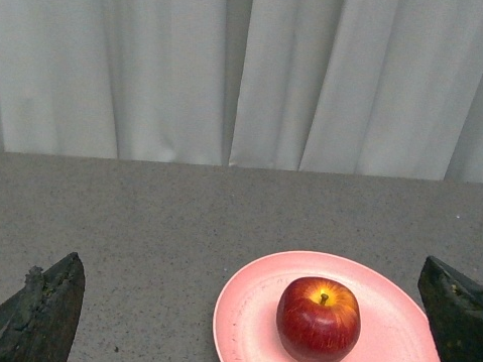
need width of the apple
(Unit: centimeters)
Roughly 7.6 centimetres
